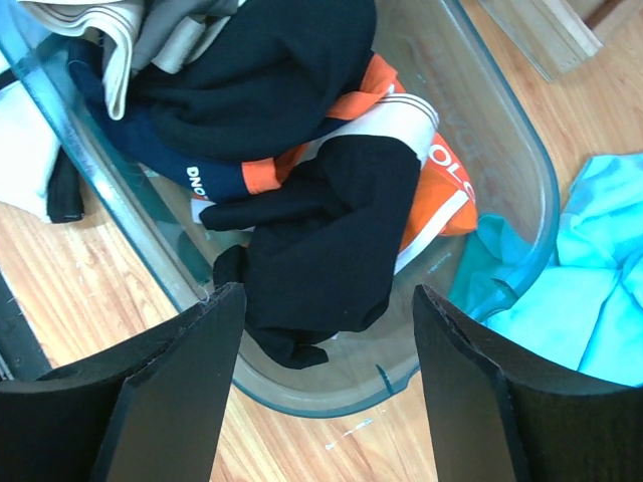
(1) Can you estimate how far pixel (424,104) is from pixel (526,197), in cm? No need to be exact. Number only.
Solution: 11
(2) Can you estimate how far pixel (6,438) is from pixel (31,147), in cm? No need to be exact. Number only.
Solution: 31
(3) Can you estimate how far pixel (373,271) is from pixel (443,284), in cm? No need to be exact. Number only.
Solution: 13
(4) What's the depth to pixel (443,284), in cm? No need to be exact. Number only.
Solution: 35
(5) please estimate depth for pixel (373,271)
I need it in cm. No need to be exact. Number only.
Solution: 25
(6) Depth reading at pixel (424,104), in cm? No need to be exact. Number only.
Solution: 25
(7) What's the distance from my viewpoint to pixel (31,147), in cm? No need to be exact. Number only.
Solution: 30
